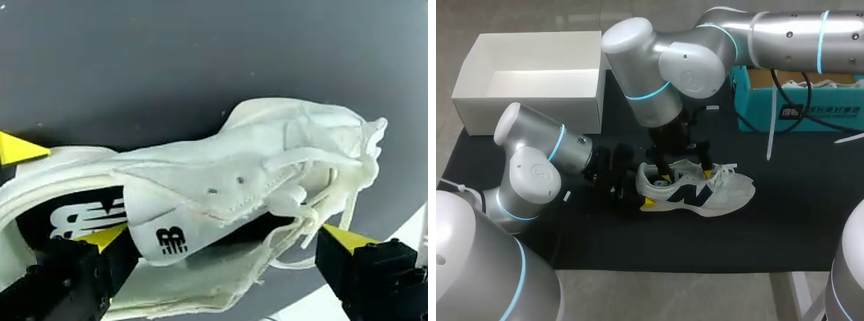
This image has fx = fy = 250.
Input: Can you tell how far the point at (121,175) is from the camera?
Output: 9.7 cm
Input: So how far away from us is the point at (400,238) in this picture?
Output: 169.8 cm
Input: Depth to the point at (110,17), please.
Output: 15.0 cm
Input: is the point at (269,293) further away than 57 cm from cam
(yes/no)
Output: no
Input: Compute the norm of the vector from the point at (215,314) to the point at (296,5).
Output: 31.0 cm
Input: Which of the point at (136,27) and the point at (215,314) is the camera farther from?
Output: the point at (215,314)
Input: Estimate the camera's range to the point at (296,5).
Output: 19.8 cm
